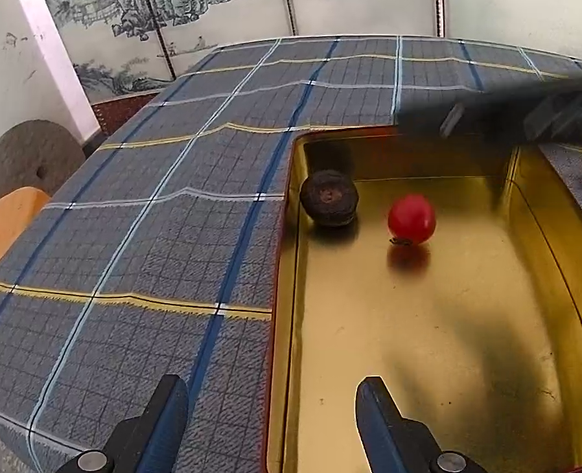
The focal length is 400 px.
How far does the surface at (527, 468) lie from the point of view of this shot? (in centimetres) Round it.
Somewhere near 14cm.
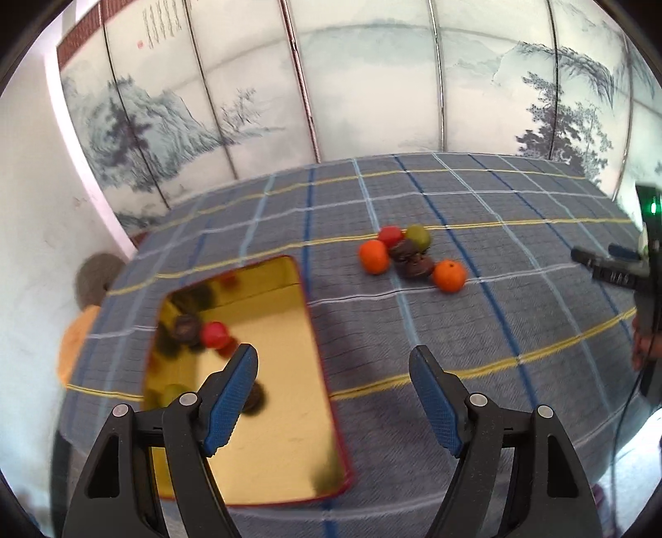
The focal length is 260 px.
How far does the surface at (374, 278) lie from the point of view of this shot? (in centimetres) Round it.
Somewhere near 30cm.
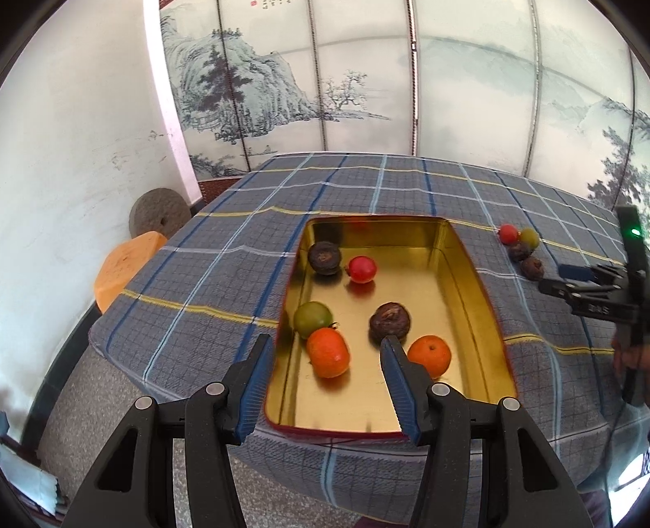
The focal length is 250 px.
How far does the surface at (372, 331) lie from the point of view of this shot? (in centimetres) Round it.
Somewhere near 22cm.
